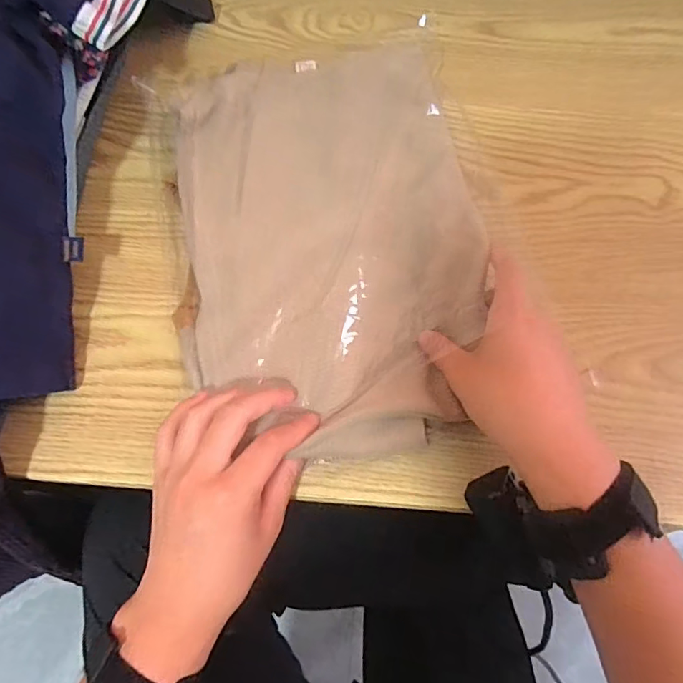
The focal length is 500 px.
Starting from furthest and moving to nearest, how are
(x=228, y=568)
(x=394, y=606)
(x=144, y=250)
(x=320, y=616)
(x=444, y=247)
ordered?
(x=320, y=616) > (x=394, y=606) > (x=144, y=250) > (x=444, y=247) > (x=228, y=568)

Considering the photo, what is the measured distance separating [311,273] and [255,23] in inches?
13.24

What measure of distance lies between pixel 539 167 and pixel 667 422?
233 mm

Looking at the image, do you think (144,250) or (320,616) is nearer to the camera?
(144,250)

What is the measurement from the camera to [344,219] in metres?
0.389

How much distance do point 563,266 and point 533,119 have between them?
15.7cm

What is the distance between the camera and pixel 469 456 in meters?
0.344

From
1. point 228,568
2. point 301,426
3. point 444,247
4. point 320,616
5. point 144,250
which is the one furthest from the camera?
point 320,616

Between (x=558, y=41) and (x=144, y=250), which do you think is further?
(x=558, y=41)

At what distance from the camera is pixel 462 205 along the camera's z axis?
38.2 cm

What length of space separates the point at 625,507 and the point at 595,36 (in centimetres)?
48.2

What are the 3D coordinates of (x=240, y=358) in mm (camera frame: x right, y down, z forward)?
(-73, 12, 359)

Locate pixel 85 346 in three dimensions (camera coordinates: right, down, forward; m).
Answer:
(-0.196, 0.004, 0.383)

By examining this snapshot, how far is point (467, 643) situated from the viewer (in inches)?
17.75

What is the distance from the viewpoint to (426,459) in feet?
1.147

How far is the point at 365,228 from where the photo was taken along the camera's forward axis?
0.384 metres

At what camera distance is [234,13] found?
1.764 ft

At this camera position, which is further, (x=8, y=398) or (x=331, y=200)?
(x=331, y=200)

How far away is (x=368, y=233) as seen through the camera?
38.2cm

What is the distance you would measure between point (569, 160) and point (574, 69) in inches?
4.64

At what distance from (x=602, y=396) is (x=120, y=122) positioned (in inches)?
18.88

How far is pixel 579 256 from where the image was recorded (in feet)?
1.327

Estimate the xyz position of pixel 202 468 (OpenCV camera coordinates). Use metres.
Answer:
(-0.079, 0.072, 0.286)
